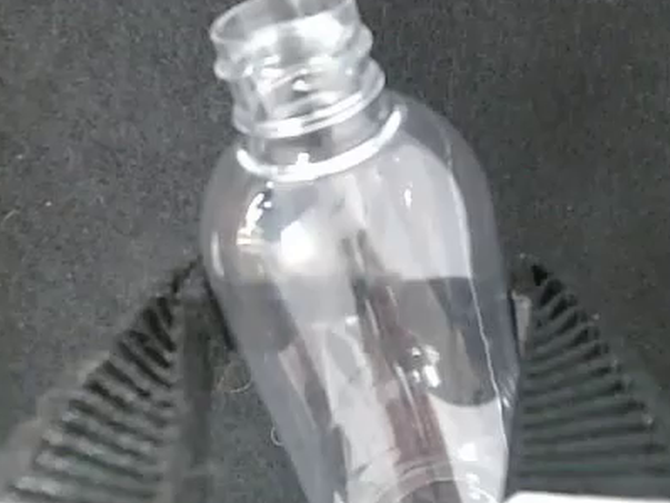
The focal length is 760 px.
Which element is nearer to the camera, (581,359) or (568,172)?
(581,359)

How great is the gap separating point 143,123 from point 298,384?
7.5 centimetres

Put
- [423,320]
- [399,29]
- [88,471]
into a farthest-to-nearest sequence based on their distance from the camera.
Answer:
[399,29], [423,320], [88,471]

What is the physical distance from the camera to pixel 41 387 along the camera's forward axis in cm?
17.6

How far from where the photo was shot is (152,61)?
16.0 cm

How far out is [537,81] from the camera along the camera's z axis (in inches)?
6.38

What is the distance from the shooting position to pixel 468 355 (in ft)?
0.38

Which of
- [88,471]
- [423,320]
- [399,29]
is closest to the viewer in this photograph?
[88,471]

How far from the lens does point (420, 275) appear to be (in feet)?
0.37

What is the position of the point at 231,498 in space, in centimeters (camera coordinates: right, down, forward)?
(-2.3, 5.6, 18.0)

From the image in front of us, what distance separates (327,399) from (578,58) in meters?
0.09

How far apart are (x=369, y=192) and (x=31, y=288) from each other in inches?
3.79

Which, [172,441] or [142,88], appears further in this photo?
[142,88]

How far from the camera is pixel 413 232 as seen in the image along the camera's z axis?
111 mm

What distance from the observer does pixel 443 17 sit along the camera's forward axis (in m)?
0.16

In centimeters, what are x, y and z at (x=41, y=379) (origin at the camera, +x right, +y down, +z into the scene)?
(-6.5, 2.8, 17.5)

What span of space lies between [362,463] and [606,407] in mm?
41

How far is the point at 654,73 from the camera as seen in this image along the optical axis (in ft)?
0.53

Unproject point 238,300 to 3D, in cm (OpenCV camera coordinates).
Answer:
(-1.4, 0.7, 11.5)

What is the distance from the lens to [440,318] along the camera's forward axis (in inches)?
4.50

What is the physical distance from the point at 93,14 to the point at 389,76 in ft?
0.21

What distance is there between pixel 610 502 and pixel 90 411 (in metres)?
0.06

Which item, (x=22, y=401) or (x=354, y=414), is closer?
(x=354, y=414)
